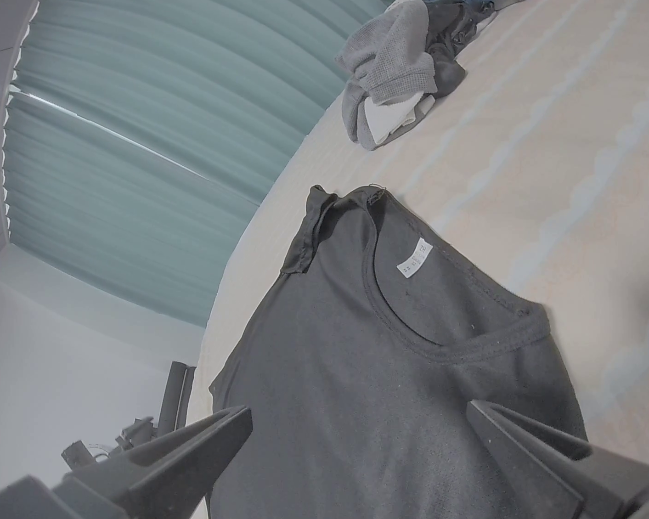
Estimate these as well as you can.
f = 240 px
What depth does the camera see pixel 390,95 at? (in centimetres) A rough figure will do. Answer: 26 cm
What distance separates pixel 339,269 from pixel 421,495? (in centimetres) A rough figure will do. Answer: 22 cm
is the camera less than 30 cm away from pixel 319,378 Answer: yep
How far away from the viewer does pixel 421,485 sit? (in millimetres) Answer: 85 mm
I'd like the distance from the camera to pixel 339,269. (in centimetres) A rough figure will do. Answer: 26 cm
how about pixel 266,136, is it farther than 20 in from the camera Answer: yep
